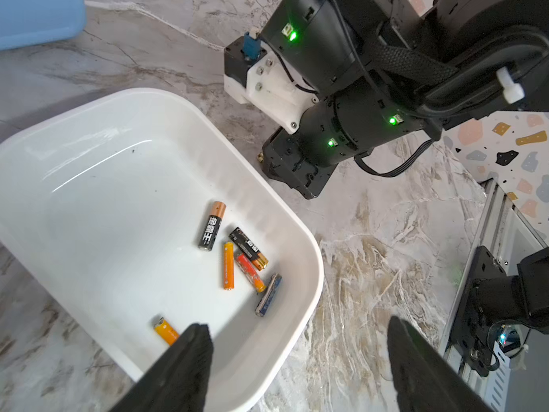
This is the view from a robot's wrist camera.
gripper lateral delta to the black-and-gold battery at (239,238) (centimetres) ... left 6.4
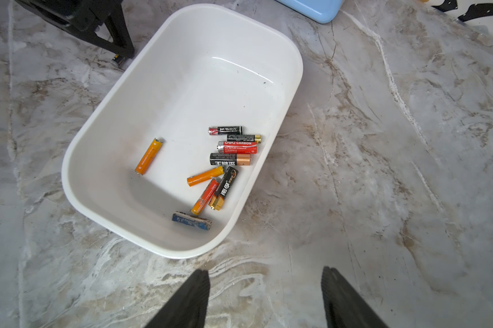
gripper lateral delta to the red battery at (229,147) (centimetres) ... left 4.8
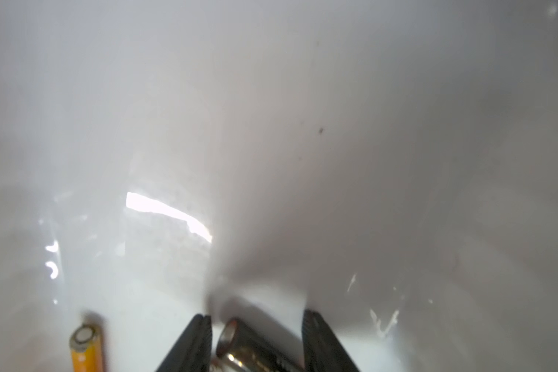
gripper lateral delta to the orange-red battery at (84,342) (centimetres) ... left 7.2
